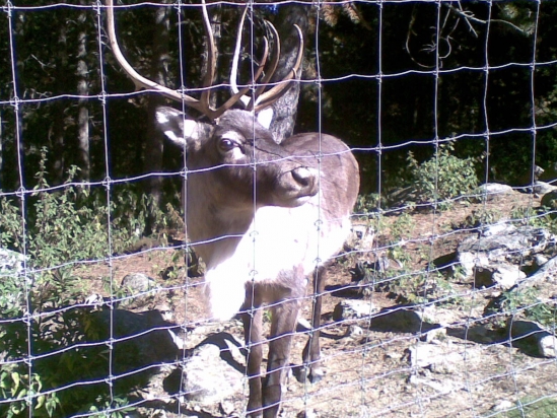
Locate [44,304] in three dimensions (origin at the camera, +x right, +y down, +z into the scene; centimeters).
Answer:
(-133, 54, 370)

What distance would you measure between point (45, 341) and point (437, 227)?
485cm

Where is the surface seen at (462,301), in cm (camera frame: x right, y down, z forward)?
(140, 71, 513)

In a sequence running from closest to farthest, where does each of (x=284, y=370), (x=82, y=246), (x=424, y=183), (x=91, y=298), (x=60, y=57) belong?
(x=284, y=370) → (x=91, y=298) → (x=82, y=246) → (x=424, y=183) → (x=60, y=57)

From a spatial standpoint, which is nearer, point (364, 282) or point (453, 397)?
point (453, 397)

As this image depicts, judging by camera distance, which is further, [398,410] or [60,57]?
[60,57]

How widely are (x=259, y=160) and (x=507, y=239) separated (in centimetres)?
354

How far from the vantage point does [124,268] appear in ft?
22.4

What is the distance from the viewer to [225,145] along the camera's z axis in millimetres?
3334

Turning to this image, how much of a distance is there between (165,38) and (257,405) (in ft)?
22.9

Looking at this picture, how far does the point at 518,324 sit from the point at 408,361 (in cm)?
83

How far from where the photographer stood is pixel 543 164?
43.6 ft

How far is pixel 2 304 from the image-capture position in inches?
139

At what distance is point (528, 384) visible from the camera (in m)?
3.89

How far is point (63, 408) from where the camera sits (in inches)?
130

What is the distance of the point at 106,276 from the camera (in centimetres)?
555

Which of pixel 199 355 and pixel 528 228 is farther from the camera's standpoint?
pixel 528 228

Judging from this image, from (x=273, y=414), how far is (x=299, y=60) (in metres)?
1.92

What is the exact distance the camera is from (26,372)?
3.17m

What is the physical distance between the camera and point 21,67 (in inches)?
521

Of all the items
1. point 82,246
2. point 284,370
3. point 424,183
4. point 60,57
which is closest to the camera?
point 284,370

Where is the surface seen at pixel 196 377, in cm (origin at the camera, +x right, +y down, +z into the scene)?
(-49, 100, 394)

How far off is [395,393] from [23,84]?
11.6 metres
